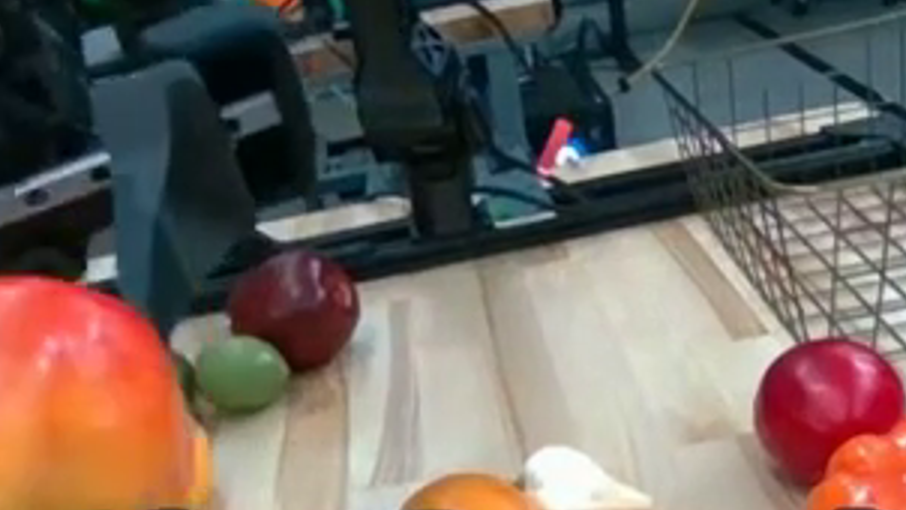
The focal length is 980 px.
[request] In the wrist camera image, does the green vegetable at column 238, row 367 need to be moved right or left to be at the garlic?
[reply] right
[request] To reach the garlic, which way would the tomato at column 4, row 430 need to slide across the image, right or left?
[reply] right
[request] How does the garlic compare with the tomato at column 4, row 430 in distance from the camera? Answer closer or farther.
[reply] farther
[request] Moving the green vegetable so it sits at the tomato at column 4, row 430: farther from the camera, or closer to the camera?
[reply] closer
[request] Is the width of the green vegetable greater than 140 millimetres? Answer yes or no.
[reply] no
